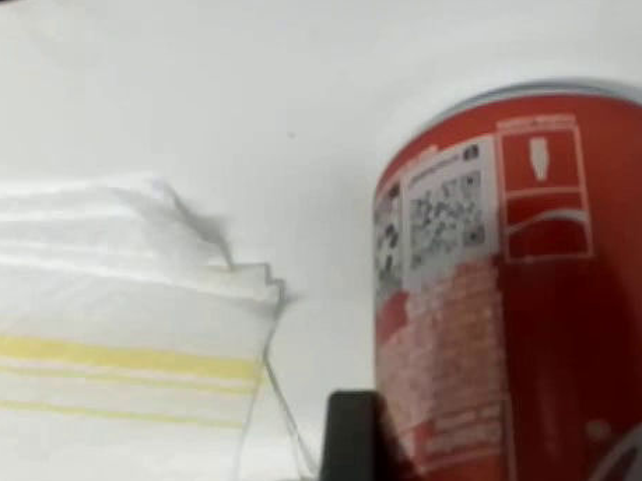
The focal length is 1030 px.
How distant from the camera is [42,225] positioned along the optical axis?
0.625 feet

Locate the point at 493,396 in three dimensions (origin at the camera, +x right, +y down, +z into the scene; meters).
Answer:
(0.023, 0.020, 0.132)

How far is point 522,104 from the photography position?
0.505ft

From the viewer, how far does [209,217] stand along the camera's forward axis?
0.613 ft

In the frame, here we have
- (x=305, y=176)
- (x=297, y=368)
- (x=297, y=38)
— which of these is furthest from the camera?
(x=297, y=368)

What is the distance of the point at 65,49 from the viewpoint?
0.513 ft

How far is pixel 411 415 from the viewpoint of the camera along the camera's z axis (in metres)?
0.14

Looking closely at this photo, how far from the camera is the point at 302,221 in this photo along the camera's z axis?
0.612ft

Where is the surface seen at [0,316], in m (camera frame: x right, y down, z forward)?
(-0.067, 0.016, 0.218)

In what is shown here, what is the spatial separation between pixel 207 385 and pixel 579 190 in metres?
0.12

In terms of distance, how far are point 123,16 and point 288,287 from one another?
2.80 inches

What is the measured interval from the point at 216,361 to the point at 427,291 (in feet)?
0.31

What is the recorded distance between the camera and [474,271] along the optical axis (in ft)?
0.47

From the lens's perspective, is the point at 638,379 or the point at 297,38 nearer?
the point at 638,379

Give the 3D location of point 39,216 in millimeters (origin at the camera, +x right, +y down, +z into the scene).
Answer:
(-51, -4, 188)

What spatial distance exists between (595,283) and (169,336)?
110 mm

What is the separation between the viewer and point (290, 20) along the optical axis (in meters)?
0.15

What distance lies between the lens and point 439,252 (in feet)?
0.49

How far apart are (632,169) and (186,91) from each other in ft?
0.22

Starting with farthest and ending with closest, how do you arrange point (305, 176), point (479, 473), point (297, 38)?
point (305, 176)
point (297, 38)
point (479, 473)

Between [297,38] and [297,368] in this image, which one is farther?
[297,368]

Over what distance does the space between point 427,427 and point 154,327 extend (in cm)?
9.5

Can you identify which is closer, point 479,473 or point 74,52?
point 479,473
